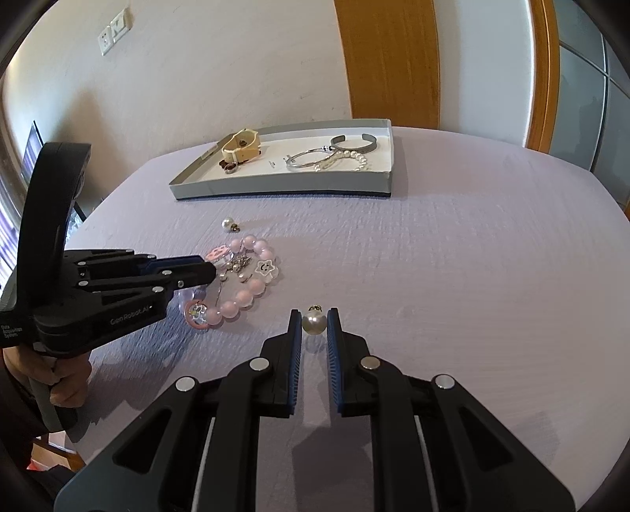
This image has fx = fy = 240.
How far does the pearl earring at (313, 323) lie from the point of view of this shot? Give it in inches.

4.8

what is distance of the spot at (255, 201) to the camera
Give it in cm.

26.4

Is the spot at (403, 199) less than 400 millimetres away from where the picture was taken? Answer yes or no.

yes

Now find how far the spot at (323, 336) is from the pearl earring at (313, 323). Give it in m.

0.029

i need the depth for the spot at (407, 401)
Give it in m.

0.055

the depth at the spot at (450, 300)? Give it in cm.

14.4

